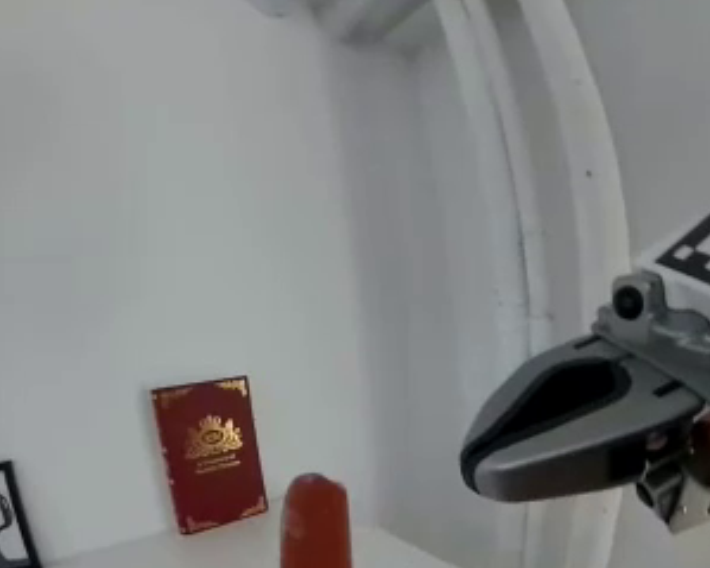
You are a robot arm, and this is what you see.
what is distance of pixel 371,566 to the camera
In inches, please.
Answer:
about 14.3 in
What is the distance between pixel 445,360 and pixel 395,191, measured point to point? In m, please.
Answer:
about 0.480 m
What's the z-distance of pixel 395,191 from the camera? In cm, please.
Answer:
about 102.0 cm
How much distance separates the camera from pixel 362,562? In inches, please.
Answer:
about 14.9 in
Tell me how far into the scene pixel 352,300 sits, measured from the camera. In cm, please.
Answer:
about 85.6 cm
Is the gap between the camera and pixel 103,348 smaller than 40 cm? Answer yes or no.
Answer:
no
